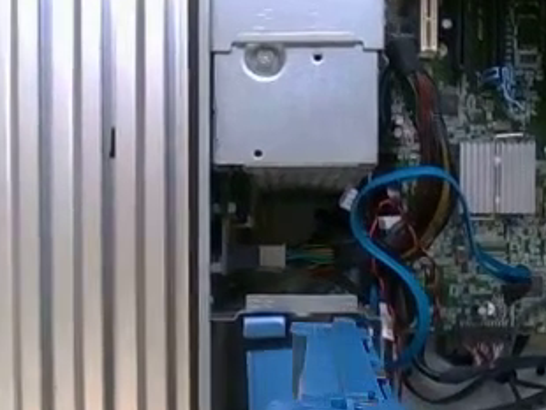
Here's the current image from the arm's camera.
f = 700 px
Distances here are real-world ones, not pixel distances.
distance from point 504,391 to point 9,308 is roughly 305 mm
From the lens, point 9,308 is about 423 mm away.
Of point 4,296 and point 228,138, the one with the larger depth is point 4,296.
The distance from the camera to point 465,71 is 414 mm.
